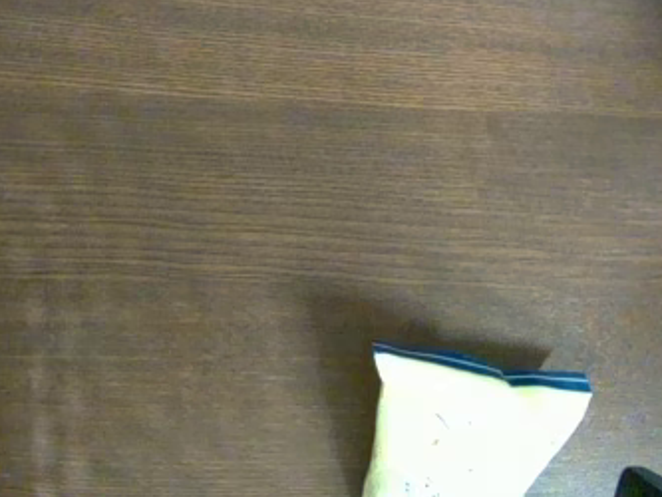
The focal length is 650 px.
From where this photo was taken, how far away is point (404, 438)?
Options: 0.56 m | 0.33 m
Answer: 0.33 m
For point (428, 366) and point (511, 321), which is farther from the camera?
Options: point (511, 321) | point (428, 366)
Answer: point (511, 321)
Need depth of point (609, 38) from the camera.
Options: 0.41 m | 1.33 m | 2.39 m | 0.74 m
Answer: 0.41 m
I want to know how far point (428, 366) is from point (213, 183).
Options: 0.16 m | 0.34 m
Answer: 0.16 m
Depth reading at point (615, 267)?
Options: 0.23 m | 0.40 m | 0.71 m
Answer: 0.40 m
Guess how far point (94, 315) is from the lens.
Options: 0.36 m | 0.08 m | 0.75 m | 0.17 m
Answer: 0.36 m
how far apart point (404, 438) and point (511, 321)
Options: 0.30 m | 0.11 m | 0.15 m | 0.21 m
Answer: 0.11 m
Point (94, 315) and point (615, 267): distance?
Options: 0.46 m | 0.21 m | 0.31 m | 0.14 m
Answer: 0.31 m
